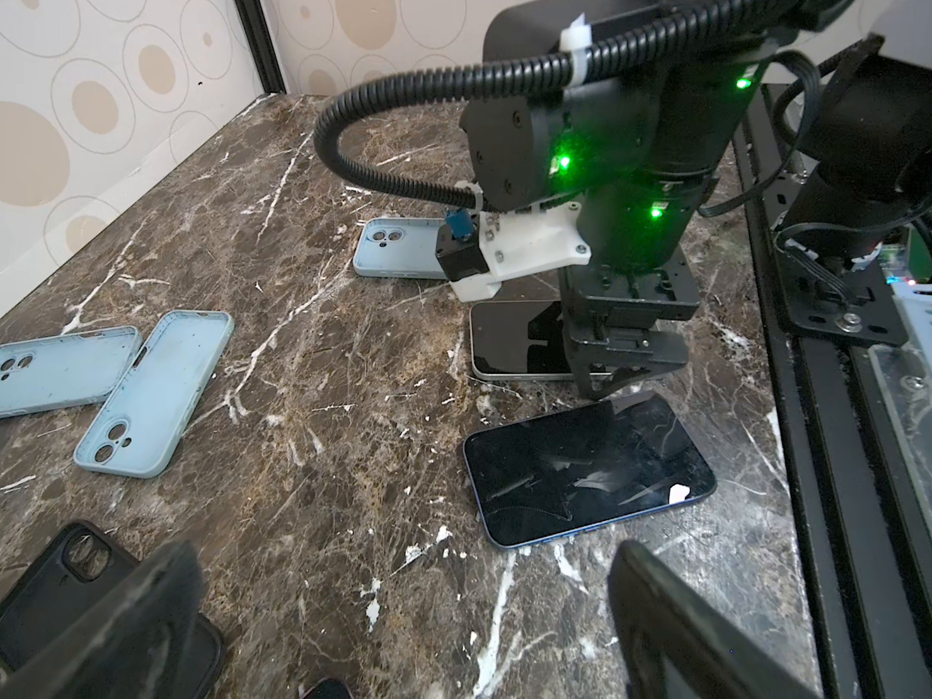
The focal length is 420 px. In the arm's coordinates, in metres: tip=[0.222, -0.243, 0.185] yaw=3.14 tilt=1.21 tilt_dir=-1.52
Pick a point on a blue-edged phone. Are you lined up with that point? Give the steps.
Blue-edged phone: at (586, 466)
Where the gripper would land if lowered straight down: (450, 662)
Offset right in the picture ≈ 0.096 m
Offset up in the picture ≈ 0.091 m
Picture right, in the arm's axes = (cos(yaw), sin(yaw)) = (cos(3.14), sin(3.14)) = (-1.000, 0.002)
Picture up, in the arm's axes = (-sin(yaw), cos(yaw)) = (-0.002, -1.000)
Move = offset right · picture right + offset up · picture up = 0.096 · (-1.000, 0.002) + 0.091 · (-0.002, -1.000) = (-0.096, -0.091) m
New position = tip + move = (0.222, -0.243) + (-0.096, -0.091) = (0.126, -0.334) m
Length of the move = √((-0.096)² + (-0.091)²) = 0.132 m
Lined up (within 0.02 m)? 0.132 ≥ 0.02, so no
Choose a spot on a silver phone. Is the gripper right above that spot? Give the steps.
Silver phone: at (512, 341)
Where the gripper would land if lowered straight down: (450, 662)
Offset right in the picture ≈ 0.068 m
Offset up in the picture ≈ 0.193 m
Picture right, in the arm's axes = (cos(yaw), sin(yaw)) = (cos(3.14), sin(3.14)) = (-1.000, 0.002)
Picture up, in the arm's axes = (-sin(yaw), cos(yaw)) = (-0.002, -1.000)
Move = offset right · picture right + offset up · picture up = 0.068 · (-1.000, 0.002) + 0.193 · (-0.002, -1.000) = (-0.068, -0.193) m
New position = tip + move = (0.222, -0.243) + (-0.068, -0.193) = (0.154, -0.436) m
Length of the move = √((-0.068)² + (-0.193)²) = 0.205 m
Lined up (within 0.02 m)? 0.205 ≥ 0.02, so no
